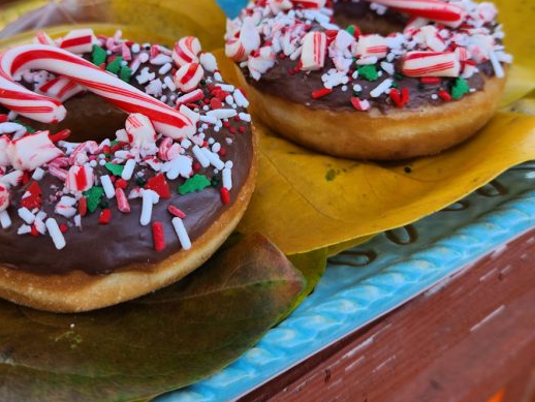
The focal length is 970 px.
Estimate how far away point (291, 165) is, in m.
0.292
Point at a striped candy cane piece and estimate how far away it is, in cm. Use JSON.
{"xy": [80, 75], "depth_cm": 27.2}
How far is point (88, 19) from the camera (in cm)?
35.7
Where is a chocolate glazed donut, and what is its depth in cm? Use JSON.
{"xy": [368, 60], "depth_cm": 29.0}
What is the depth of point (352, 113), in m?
0.286
